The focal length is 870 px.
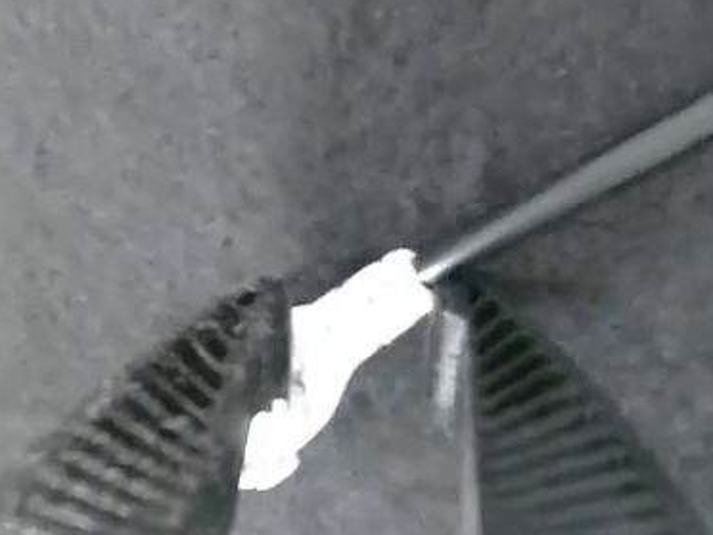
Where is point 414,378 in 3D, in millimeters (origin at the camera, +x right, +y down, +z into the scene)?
(9, 17, 136)

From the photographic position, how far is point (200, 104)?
0.405 feet

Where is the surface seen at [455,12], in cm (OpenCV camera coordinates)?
(1.3, -3.3, 11.0)

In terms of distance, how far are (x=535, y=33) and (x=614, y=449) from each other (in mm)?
51

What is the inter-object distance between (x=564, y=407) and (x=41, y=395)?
0.314 ft

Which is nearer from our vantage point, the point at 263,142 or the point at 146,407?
the point at 146,407

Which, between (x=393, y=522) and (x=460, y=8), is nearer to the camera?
(x=460, y=8)

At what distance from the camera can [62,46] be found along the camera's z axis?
124 mm

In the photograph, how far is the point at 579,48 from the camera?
10.8cm

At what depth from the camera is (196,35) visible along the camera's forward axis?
119 mm

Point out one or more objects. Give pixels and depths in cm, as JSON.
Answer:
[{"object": "white corded plug", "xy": [311, 365], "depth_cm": 12.9}]

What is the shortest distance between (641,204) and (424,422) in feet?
0.159

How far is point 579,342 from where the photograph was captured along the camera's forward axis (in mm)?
127

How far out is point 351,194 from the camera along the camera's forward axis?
4.90 inches

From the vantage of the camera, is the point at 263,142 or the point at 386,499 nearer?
the point at 263,142

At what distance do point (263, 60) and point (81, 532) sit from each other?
64 millimetres

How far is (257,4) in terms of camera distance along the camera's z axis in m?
0.115

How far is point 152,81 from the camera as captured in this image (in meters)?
0.124
